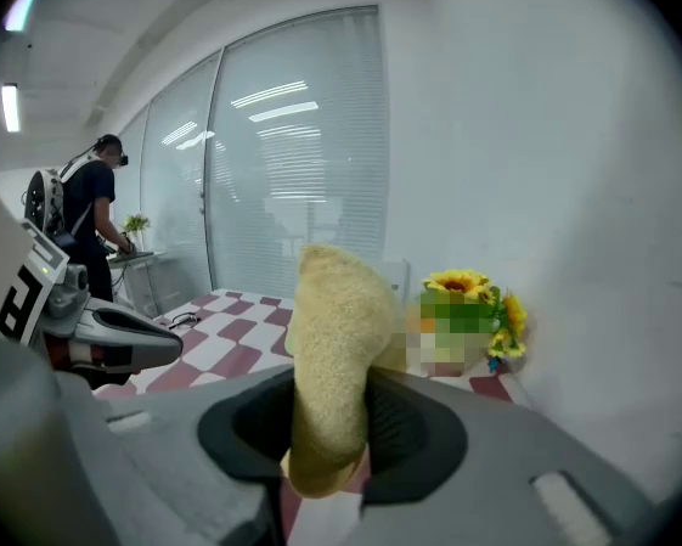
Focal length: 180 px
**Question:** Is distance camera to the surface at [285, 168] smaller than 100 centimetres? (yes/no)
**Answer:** Yes.

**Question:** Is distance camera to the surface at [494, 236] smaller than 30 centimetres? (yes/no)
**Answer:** No.

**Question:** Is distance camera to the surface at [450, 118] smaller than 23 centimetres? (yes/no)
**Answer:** No.

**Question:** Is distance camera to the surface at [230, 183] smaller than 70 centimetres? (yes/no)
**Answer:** No.

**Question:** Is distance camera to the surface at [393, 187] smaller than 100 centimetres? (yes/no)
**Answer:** Yes.

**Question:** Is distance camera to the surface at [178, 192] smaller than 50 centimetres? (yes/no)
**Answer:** No.

